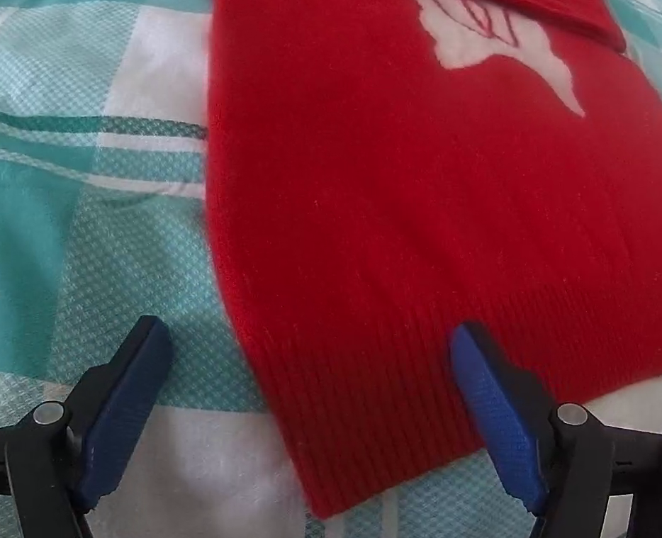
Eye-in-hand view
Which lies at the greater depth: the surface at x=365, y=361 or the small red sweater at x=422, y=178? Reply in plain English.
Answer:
Comparing the surface at x=365, y=361 with the small red sweater at x=422, y=178, the object at greater depth is the small red sweater at x=422, y=178.
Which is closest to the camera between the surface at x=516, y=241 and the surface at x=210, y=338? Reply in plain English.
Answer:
Of the surface at x=516, y=241 and the surface at x=210, y=338, nearest the camera position is the surface at x=210, y=338.
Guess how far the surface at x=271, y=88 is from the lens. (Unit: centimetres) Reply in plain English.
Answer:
In camera coordinates, the surface at x=271, y=88 has a depth of 15.9 centimeters.
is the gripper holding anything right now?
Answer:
No, the jaws are open and nothing appears to be gripped between them.
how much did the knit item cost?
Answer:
I can't tell its price from the photo.
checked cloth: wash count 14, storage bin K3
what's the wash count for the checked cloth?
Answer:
The checked cloth's wash count is 14.
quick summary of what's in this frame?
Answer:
A red knit garment with a ribbed edge and a pale design lies on a teal and white checked cloth, with two blue-padded gripper fingers in the foreground.
